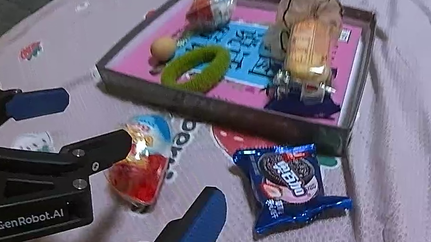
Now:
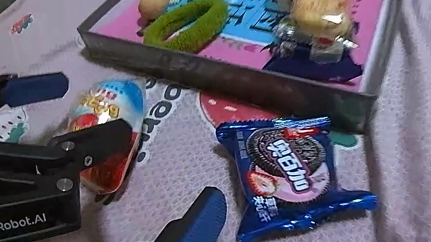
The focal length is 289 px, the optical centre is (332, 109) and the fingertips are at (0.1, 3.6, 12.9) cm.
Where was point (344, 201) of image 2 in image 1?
[329, 203]
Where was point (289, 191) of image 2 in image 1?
[291, 196]
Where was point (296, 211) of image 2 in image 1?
[296, 210]
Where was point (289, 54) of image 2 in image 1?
[283, 97]
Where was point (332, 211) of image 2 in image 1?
[321, 210]
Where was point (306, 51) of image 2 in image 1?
[297, 95]
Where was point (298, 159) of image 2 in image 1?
[296, 174]
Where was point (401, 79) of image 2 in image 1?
[370, 113]
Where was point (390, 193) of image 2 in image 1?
[363, 198]
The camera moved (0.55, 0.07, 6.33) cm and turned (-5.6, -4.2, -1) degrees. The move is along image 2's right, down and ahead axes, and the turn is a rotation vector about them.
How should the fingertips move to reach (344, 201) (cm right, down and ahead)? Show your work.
In image 1: (329, 203)
Lens distortion: small
With the camera's turn undone = (329, 203) rotated by (5.6, 4.2, 1) degrees = (349, 173)
Parallax in y = 173 - 201 = -28 px
Pixels from centre = 173 - 109 = 64 px
Depth = (focal length × move down - pixels from centre × move ahead) / parallax = (289 × 0.07 - 64 × 6.33) / (-28) = (20.23 - 405.12) / (-28) = -384.89 / (-28) = 13.7 cm
Right of the camera = (x - centre x) × depth / focal length = (344 - 332) × 13.7 / 289 = 0.6 cm
Down from the camera = (y - centre y) × depth / focal length = (201 - 109) × 13.7 / 289 = 4.4 cm
From the fingertips = (right, down, depth) - fingertips = (0.6, 4.4, 13.7) - (0.1, 3.6, 12.9) = (0.5, 0.8, 0.8) cm
Between the fingers? maybe
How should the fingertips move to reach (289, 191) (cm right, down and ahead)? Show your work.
In image 1: (291, 196)
Lens distortion: small
With the camera's turn undone = (291, 196) rotated by (5.6, 4.2, 1) degrees = (312, 165)
Parallax in y = 165 - 191 = -26 px
Pixels from centre = 165 - 109 = 56 px
Depth = (focal length × move down - pixels from centre × move ahead) / parallax = (289 × 0.07 - 56 × 6.33) / (-26) = (20.23 - 354.48) / (-26) = -334.25 / (-26) = 12.9 cm
Right of the camera ≈ -2.0 cm
Down from the camera ≈ 3.8 cm
From the fingertips = (right, down, depth) - fingertips = (-2.0, 3.8, 12.9) - (0.1, 3.6, 12.9) = (-2.1, 0.2, 0.0) cm
Between the fingers? maybe
